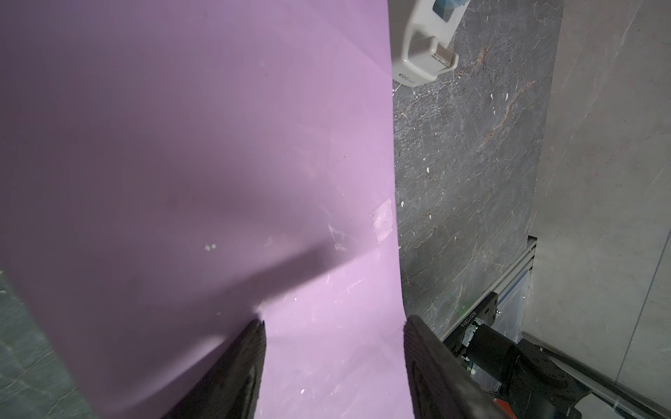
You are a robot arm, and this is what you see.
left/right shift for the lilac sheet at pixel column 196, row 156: 3.8 centimeters left
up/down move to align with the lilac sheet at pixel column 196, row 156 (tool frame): 6.8 centimeters up
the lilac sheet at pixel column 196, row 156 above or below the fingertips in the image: above
